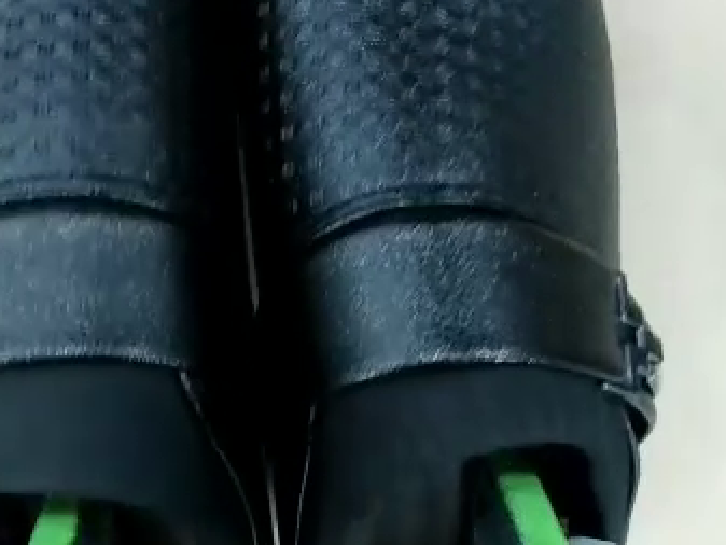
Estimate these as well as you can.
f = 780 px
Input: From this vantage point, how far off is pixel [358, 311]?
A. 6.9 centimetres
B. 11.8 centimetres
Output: B
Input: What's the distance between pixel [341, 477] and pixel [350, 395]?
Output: 1.2 centimetres
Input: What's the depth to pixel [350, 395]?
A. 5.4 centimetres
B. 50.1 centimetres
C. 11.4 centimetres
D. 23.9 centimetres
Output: C
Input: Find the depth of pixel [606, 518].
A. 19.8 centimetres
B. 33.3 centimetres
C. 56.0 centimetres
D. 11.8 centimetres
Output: D
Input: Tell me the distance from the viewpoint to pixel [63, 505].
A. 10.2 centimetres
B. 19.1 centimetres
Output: A
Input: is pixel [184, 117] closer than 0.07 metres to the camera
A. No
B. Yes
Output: A
